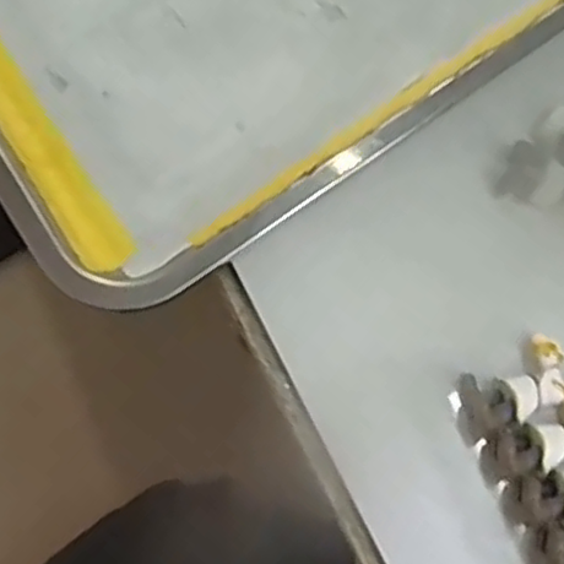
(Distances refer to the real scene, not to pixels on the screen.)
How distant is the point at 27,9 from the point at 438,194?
0.223 meters

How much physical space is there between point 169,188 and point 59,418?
832 mm

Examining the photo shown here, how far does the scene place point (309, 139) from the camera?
0.360 meters

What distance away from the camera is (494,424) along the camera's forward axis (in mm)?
310

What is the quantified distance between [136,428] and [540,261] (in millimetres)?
881

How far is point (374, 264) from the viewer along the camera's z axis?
13.92 inches

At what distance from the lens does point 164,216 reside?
0.353m

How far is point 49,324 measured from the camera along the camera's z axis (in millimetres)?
1105

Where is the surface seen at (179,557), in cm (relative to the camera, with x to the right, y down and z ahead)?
(-6.4, 17.3, 54.2)

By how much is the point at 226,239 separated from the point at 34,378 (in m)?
0.832

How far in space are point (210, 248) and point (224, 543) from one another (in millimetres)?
277

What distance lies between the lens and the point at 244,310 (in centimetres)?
35.3

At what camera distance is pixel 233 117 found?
359 mm

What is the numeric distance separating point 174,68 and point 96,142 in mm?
51

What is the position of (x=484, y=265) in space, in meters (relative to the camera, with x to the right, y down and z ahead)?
(0.090, -0.008, 0.350)

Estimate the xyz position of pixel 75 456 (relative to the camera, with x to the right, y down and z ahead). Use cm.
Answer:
(-27.7, 23.0, 113.0)

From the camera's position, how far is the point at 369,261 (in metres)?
0.353

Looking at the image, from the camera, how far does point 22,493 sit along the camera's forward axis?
1103 millimetres
